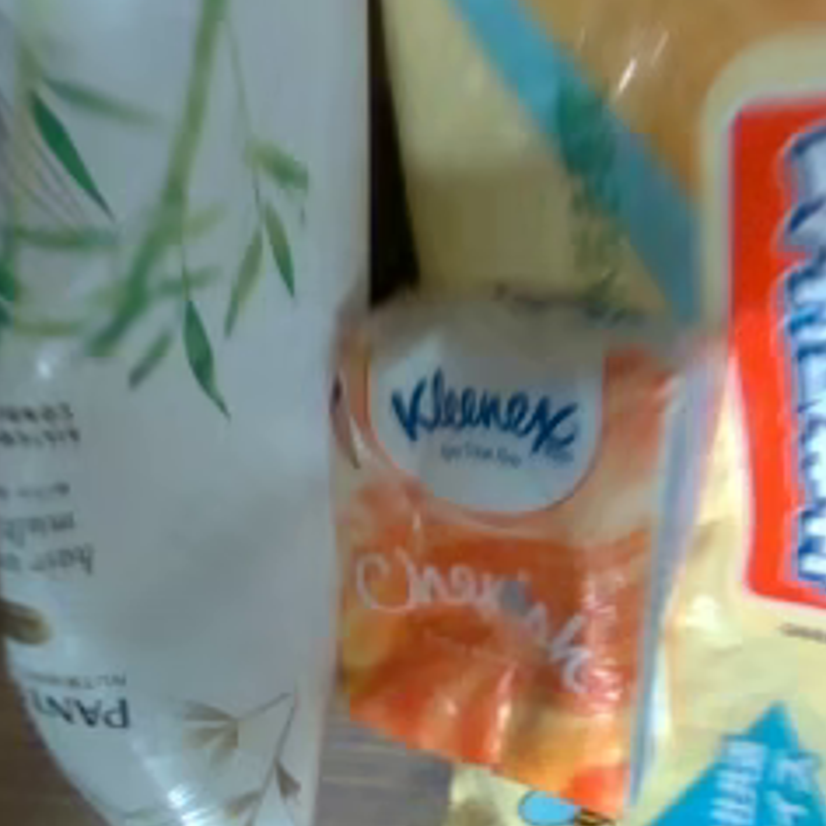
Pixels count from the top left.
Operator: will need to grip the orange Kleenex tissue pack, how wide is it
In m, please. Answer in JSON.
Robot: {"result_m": 0.051}
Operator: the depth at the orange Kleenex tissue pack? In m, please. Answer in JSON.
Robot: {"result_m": 0.148}
